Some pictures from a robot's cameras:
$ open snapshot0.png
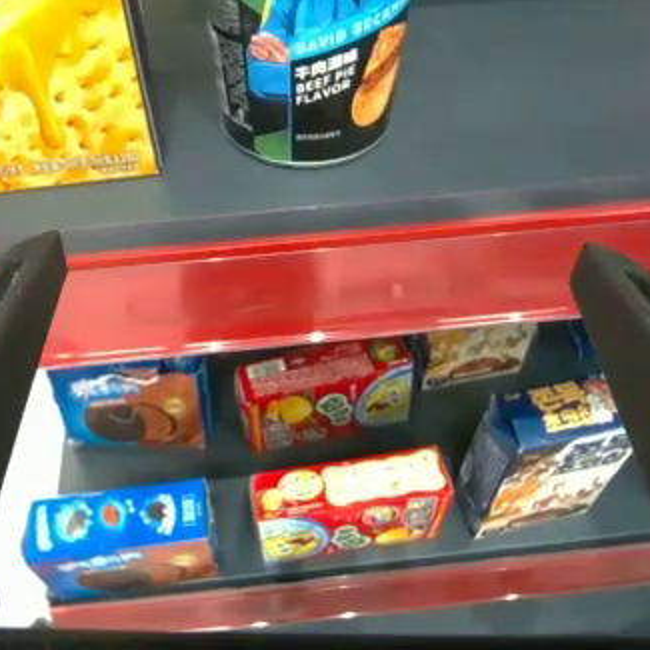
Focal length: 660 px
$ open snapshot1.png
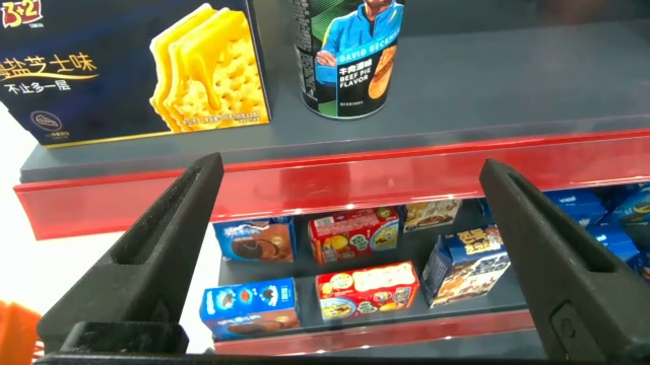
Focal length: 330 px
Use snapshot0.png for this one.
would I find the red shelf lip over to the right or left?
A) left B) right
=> B)
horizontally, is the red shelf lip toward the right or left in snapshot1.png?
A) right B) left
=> A)
